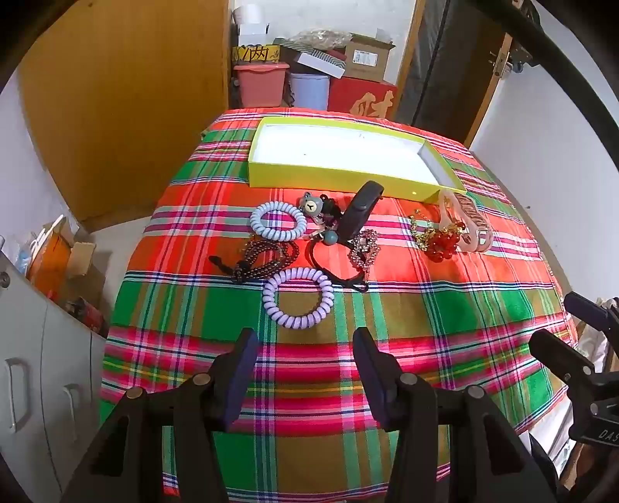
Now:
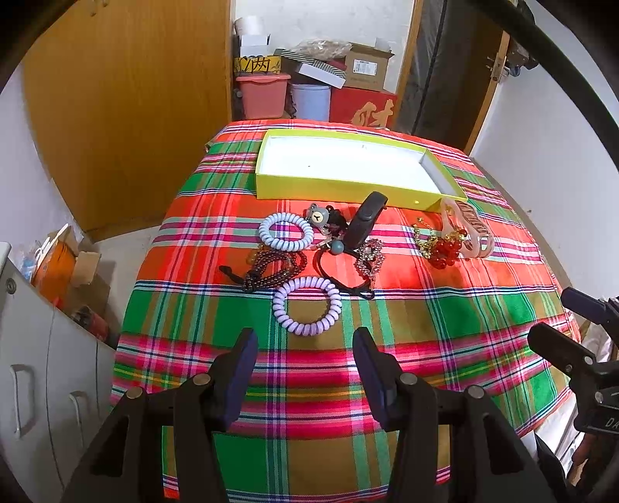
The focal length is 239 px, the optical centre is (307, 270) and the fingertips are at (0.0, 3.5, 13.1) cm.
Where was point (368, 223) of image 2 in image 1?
[363, 214]
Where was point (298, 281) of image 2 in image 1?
[289, 272]
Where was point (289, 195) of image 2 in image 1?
[283, 183]
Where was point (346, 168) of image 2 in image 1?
[342, 157]
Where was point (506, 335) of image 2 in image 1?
[503, 332]
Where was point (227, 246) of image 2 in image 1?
[217, 236]
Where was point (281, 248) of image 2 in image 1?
[273, 238]
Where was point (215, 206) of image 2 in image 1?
[207, 194]
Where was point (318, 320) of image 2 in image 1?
[309, 312]
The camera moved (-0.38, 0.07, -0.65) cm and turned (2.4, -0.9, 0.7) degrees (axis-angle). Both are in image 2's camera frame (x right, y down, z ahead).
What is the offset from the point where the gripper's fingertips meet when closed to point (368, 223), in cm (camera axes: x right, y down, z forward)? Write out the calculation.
In image 1: (363, 214)
Lens distortion: small
Without the rotation = (363, 214) rotated by (-2.4, 0.9, -0.7) degrees = (366, 224)
Parallax in x = 366 - 368 = -2 px, too small to triangulate
Depth ~ 19.4 cm
Right of the camera ~ 5.2 cm
Down from the camera ~ -3.9 cm
From the fingertips = (right, down, depth) - fingertips = (5.2, -3.9, 19.4) - (0.0, 3.5, 13.1) = (5.2, -7.4, 6.3) cm
If I closed now, would that point be between the fingertips? no
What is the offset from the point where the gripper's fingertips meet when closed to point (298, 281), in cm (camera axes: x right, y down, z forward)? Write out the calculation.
In image 1: (289, 272)
Lens distortion: small
Without the rotation = (289, 272) rotated by (-2.4, 0.9, -0.7) degrees = (293, 282)
Parallax in x = 293 - 298 = -5 px, too small to triangulate
Depth ~ 19.6 cm
Right of the camera = (x - centre x) * depth / focal length = (298 - 307) * 19.6 / 239 = -0.7 cm
Down from the camera = (y - centre y) * depth / focal length = (281 - 270) * 19.6 / 239 = 0.9 cm
From the fingertips = (right, down, depth) - fingertips = (-0.7, 0.9, 19.6) - (0.0, 3.5, 13.1) = (-0.7, -2.6, 6.5) cm
If I closed now, would that point be between the fingertips? no
